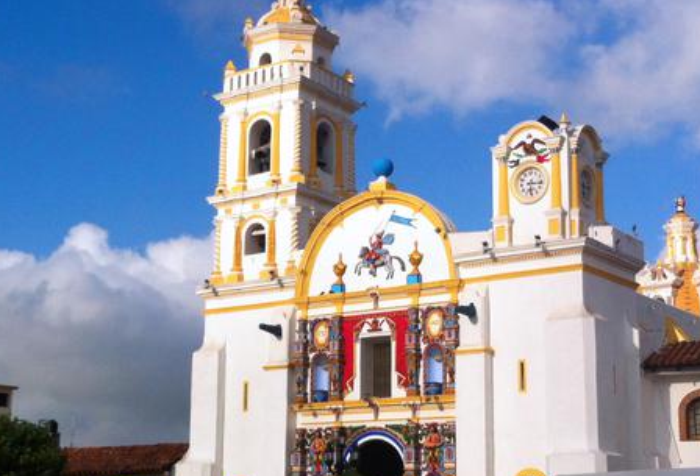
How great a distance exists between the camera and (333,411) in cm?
3866

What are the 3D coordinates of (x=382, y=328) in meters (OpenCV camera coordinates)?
(0.99, 2.79, 38.21)

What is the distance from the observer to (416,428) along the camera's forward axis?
121 ft

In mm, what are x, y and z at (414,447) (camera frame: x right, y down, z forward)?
(1922, 6196, 36699)

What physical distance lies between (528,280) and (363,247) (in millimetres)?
6096

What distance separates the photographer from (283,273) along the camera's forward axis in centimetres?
4100

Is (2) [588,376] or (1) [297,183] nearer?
(2) [588,376]

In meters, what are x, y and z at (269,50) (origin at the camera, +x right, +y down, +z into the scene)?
(-2.88, -6.72, 44.42)

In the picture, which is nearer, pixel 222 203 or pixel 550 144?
pixel 550 144

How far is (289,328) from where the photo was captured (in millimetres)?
40043

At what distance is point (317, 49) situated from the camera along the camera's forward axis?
44.5m

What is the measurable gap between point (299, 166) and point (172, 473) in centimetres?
1118

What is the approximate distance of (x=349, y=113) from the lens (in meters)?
45.1

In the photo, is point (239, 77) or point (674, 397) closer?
point (674, 397)

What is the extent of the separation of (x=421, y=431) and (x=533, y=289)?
5.50 meters

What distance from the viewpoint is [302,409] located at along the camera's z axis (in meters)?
39.3

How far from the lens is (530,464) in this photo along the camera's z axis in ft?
112

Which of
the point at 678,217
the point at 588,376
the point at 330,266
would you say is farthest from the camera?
the point at 678,217

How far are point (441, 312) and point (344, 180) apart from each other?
9.26 meters

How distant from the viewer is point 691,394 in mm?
34939

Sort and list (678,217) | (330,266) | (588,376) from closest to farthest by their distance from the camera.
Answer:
(588,376) → (330,266) → (678,217)

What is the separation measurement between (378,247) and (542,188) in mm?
5804

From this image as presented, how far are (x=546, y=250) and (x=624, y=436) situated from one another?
562 cm
